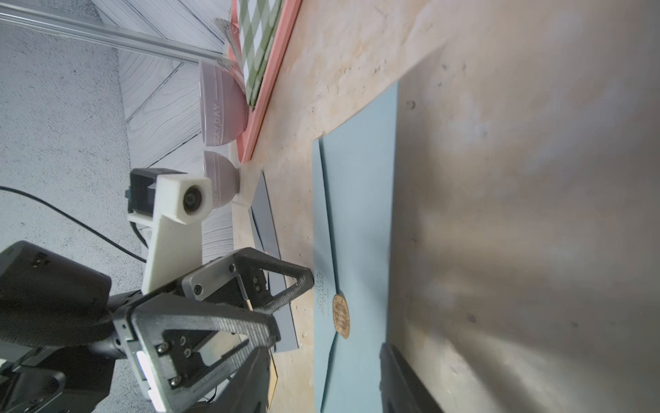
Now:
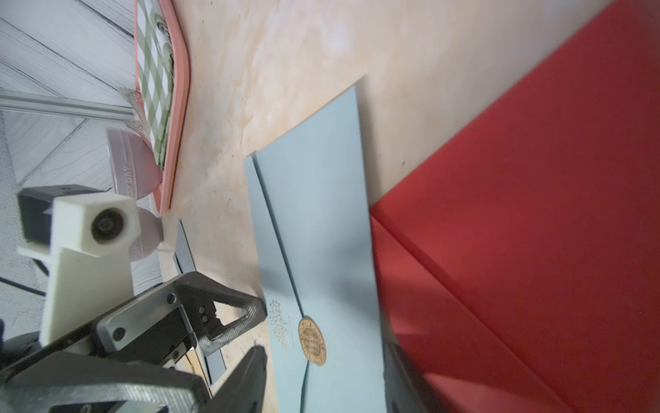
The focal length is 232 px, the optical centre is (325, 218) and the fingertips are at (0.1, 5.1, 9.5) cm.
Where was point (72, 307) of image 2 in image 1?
[165, 265]
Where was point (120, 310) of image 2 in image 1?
[197, 271]
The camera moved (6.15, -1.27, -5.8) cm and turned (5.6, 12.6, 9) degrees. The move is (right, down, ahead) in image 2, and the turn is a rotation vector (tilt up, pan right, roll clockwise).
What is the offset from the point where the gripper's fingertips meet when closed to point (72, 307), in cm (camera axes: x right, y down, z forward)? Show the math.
Same point in image 1: (165, 265)
Lens distortion: small, but non-square pixels can throw off triangulation
Depth ≈ 12.7 cm
Right of the camera ≈ -13.9 cm
Down from the camera ≈ 4.5 cm
From the fingertips = (right, down, depth) - fingertips = (-13.9, 4.5, 12.7) - (0.1, 5.1, 9.5) = (-14.0, -0.6, 3.2) cm
Between the fingers? no
